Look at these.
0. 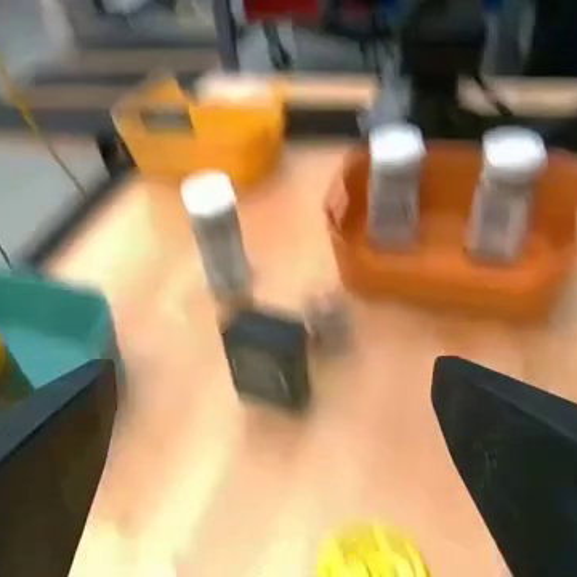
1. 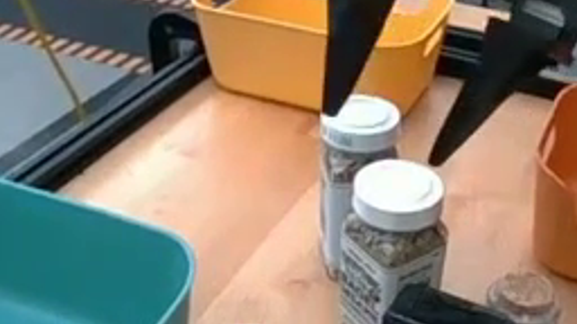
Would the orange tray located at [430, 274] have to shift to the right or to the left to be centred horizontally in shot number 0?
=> left
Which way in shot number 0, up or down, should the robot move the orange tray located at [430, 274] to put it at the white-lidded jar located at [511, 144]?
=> up
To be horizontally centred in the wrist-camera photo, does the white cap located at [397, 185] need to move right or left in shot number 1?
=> left
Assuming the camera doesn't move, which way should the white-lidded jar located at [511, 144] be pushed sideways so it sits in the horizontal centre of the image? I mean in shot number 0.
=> left
